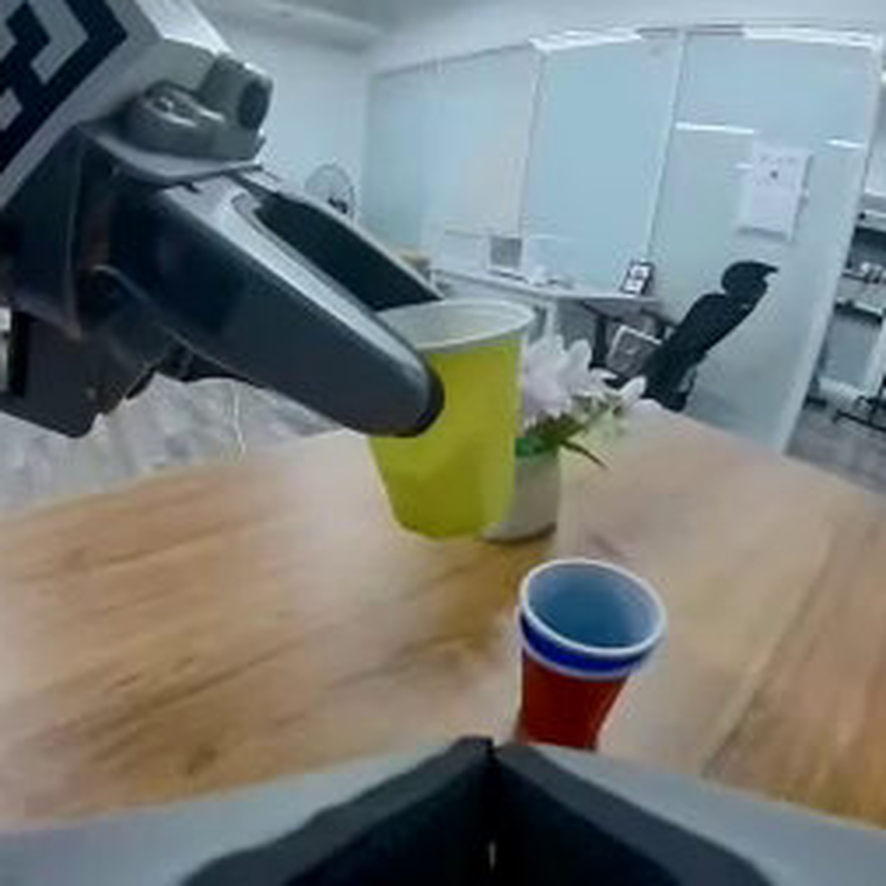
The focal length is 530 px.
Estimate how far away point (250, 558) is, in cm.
41.2
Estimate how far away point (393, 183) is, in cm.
453.1
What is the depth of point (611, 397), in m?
0.439
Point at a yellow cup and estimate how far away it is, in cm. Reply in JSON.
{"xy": [460, 421], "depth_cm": 16.7}
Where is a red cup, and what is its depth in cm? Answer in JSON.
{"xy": [583, 649], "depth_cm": 23.9}
